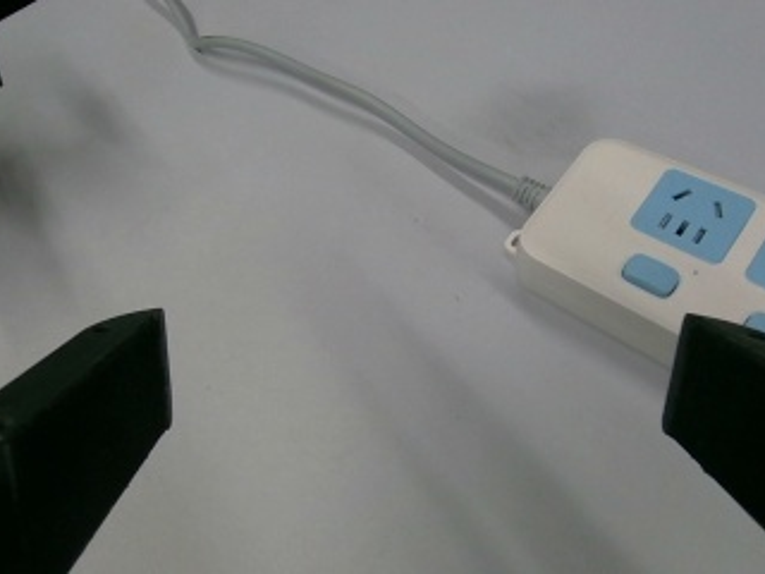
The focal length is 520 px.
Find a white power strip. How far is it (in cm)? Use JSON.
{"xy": [649, 245], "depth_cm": 19.2}
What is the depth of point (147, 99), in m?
0.345
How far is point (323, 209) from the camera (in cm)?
26.9
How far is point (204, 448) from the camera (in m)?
0.221
